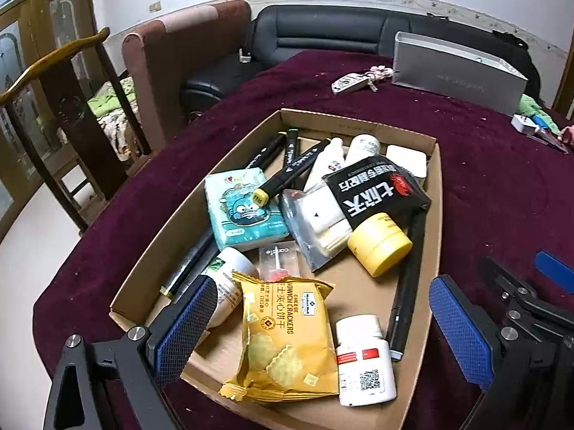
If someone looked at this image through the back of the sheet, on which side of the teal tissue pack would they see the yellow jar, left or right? left
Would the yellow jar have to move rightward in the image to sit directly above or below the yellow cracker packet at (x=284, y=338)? no
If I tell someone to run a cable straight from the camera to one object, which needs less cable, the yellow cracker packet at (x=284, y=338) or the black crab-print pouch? the yellow cracker packet
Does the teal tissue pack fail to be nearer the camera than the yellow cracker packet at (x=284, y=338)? yes
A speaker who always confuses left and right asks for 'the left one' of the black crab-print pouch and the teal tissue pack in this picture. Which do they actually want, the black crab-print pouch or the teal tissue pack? the black crab-print pouch
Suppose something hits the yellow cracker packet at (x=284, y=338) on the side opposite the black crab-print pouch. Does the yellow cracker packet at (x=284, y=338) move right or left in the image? right
